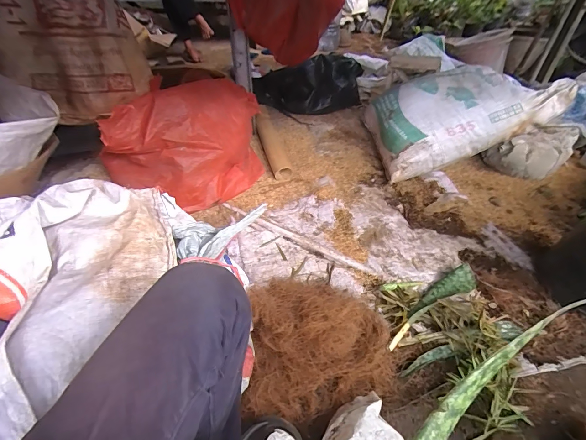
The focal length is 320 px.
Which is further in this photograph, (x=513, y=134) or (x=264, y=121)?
(x=264, y=121)

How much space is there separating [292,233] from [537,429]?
2.467ft

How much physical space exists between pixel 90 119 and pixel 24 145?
0.821 feet

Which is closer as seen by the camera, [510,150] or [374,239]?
[374,239]

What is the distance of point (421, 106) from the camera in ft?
3.946

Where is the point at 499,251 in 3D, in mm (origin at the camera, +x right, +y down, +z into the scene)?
(662, 100, 1013)

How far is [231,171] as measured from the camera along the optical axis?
1.136 meters

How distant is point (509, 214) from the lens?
44.85 inches

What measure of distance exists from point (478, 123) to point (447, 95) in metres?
0.157

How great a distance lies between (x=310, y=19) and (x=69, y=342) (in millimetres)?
1248

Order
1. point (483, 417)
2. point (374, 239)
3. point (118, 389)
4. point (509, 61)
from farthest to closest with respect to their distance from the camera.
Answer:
point (509, 61) > point (374, 239) > point (483, 417) > point (118, 389)

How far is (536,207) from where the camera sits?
3.809ft

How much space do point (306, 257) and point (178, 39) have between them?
1.916m

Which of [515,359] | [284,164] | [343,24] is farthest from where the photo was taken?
[343,24]

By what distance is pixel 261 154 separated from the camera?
1.381 metres

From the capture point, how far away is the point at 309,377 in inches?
26.93

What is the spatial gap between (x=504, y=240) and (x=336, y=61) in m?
1.082

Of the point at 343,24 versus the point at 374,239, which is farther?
the point at 343,24

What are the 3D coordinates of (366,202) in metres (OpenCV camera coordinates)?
(0.275, -0.064, 1.177)

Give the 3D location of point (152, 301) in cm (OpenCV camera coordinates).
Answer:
(-15.6, 9.0, 35.0)

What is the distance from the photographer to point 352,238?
104.1 cm

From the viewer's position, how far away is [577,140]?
4.139 ft

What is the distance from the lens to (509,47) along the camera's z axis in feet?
5.550
